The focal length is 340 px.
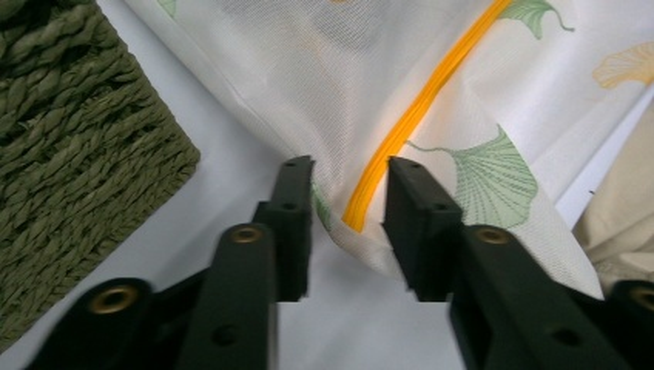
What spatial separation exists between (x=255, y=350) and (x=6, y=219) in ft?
0.28

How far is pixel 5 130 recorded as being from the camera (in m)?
0.07

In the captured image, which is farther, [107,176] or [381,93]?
[381,93]

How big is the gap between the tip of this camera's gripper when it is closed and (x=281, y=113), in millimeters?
47

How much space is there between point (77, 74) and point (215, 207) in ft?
0.27

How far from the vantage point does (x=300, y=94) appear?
5.35 inches

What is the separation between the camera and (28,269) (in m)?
0.10

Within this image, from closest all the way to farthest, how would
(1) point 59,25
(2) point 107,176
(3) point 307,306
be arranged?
(1) point 59,25, (2) point 107,176, (3) point 307,306

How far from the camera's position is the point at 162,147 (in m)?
0.12

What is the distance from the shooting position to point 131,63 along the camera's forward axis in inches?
3.18

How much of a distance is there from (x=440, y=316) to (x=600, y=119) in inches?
5.75

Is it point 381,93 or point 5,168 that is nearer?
point 5,168

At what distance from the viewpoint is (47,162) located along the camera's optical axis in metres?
0.08

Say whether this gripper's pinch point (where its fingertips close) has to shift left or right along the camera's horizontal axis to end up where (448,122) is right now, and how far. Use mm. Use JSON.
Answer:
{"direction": "right", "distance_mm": 49}

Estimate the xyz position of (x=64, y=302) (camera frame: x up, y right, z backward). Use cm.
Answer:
(-4.6, -10.2, -12.8)

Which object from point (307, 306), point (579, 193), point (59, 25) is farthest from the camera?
point (579, 193)

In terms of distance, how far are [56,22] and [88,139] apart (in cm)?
3.6

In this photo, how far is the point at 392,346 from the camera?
5.56 inches

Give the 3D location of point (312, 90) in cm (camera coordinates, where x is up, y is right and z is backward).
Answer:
(3.9, -0.6, -13.7)

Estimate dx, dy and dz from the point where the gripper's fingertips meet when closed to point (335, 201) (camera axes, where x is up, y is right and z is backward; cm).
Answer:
(-0.4, -0.7, -2.1)

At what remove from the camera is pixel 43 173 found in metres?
0.08

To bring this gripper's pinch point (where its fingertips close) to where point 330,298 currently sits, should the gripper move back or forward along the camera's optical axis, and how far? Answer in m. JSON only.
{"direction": "forward", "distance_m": 0.032}

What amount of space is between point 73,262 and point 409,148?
0.14 metres

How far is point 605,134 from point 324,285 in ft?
0.58

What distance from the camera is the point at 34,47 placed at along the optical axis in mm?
62

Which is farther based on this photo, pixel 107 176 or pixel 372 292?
pixel 372 292

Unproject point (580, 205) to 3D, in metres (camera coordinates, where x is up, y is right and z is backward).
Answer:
(-0.011, 0.132, -0.173)
